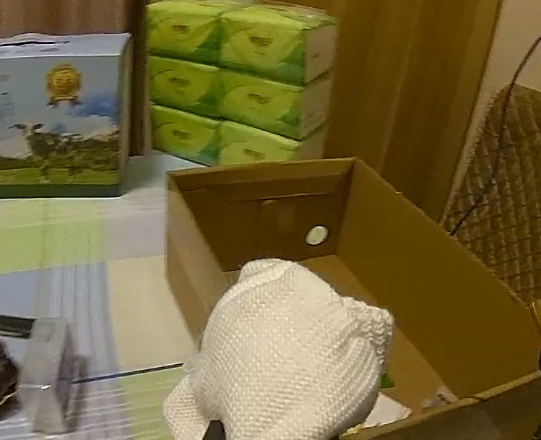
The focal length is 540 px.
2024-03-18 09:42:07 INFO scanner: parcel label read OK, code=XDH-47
Query: Which is the more distant of the blue milk carton box near (x=28, y=115) and the white knitted cloth near (x=289, y=379)?
Result: the blue milk carton box
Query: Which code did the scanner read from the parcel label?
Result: XDH-47
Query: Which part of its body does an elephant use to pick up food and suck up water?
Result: An elephant uses its trunk.
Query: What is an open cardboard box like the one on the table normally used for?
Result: It is normally used for storing or carrying things.
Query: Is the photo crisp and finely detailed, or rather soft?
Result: It is rather soft, with fine details and small print blurred.
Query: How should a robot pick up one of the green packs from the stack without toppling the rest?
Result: Take a top one, gripping gently
Query: the spot at pixel (x=192, y=141) further from lens than the spot at pixel (x=292, y=16)
True or false?
Result: true
Query: Let me know the depth of the spot at pixel (x=17, y=136).
Result: 64.5 centimeters
Query: The spot at pixel (x=202, y=113) vs the spot at pixel (x=41, y=87): how much deeper into the scene is the first?
Result: 16.5 centimeters
